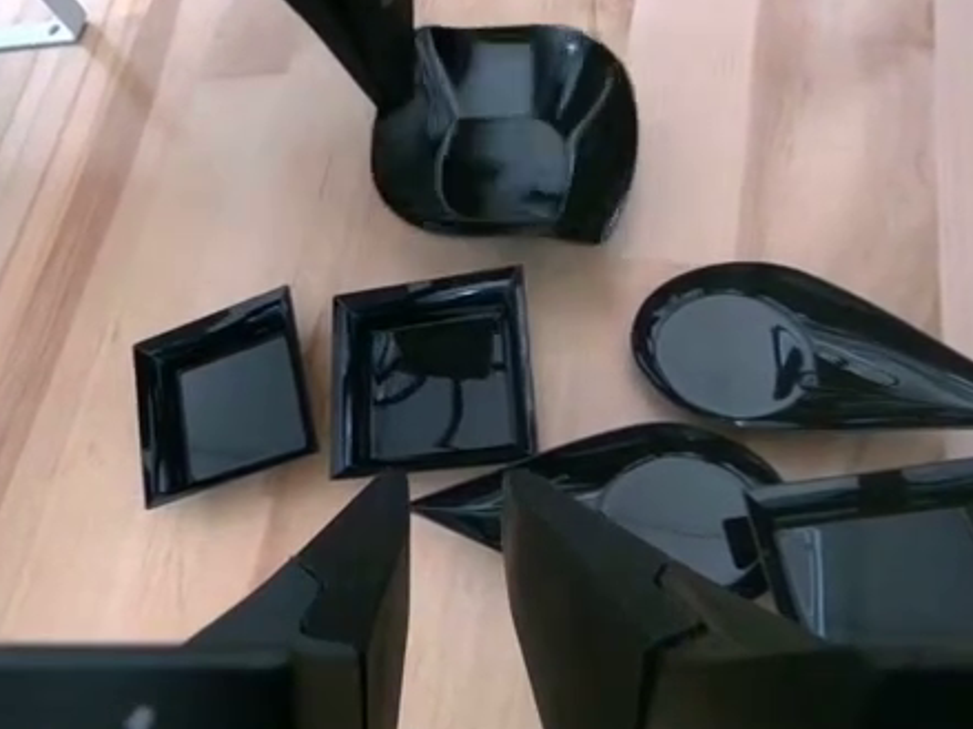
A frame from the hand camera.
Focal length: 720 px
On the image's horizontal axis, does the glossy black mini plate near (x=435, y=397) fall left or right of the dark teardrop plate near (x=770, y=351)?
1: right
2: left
2
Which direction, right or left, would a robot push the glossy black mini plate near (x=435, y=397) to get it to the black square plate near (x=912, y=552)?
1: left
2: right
2
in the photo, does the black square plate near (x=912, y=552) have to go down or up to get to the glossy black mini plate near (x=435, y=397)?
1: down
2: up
2
